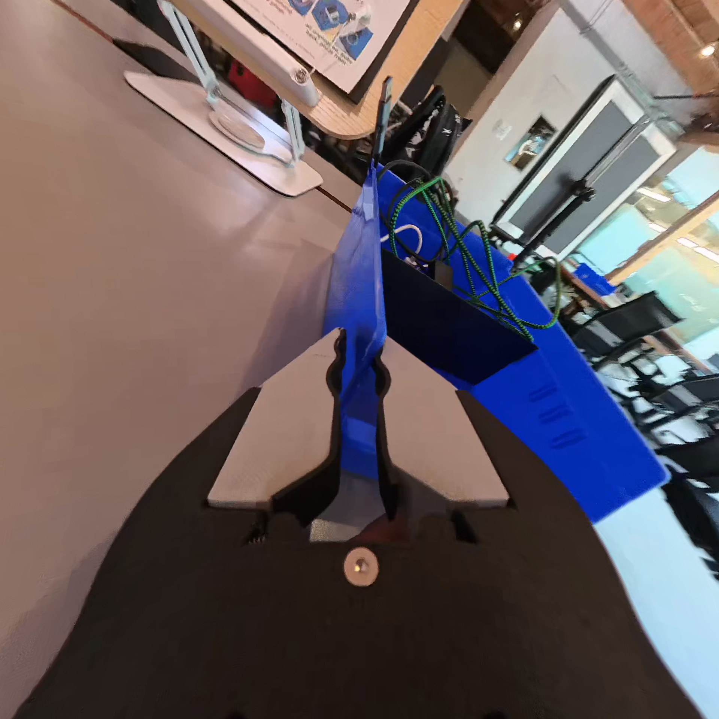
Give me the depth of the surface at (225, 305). 21.7cm
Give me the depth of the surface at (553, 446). 22.9cm
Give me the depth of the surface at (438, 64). 216.4cm
